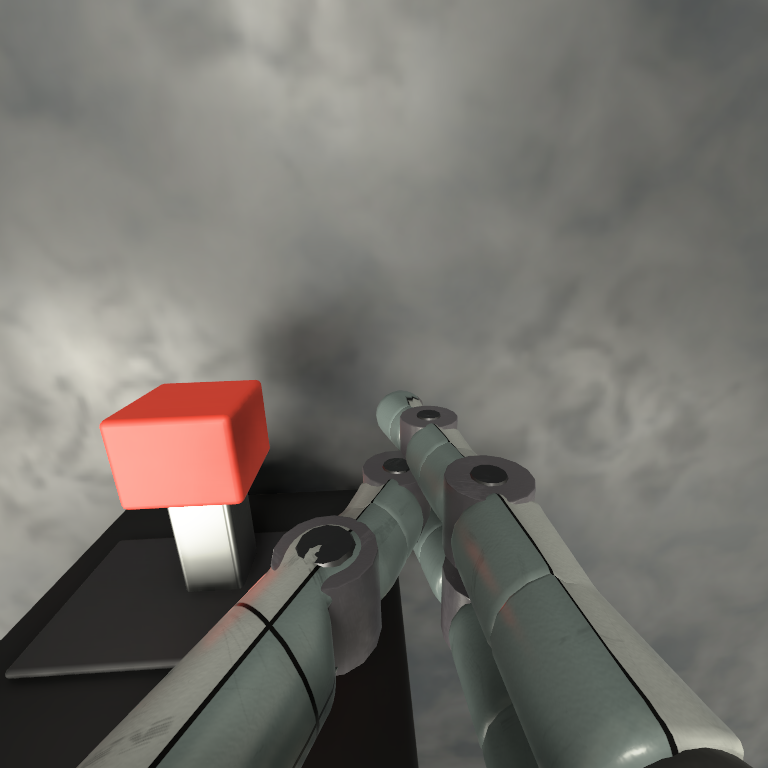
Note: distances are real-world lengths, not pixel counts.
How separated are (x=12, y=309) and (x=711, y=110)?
0.299m

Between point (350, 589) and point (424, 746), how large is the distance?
0.294 metres

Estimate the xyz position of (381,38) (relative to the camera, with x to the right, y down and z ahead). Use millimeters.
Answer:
(-1, -126, 140)

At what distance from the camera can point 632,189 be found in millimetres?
160

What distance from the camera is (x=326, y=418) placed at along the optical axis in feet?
0.609

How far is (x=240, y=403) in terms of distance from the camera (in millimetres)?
117

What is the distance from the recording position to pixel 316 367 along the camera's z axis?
17.8cm

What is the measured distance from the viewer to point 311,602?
6.1 centimetres

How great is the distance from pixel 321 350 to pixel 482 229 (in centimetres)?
8.7

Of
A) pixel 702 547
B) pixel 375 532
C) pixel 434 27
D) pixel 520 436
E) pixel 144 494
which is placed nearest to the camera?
pixel 375 532

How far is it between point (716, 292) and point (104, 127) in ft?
0.870

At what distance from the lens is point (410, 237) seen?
162 millimetres

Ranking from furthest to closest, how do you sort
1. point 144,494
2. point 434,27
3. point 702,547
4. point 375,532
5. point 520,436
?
point 702,547
point 520,436
point 434,27
point 144,494
point 375,532

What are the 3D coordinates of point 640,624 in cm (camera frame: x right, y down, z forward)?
(15.9, 14.9, 23.7)

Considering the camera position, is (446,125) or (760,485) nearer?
(446,125)

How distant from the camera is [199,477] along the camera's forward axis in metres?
0.111

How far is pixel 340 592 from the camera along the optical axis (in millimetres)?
64

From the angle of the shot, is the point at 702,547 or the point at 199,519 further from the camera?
the point at 702,547

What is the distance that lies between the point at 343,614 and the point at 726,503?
0.246 m

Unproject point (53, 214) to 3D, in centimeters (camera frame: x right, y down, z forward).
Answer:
(-13.2, -6.8, 15.3)

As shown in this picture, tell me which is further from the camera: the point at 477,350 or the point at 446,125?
the point at 477,350

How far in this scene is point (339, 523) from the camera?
79 millimetres
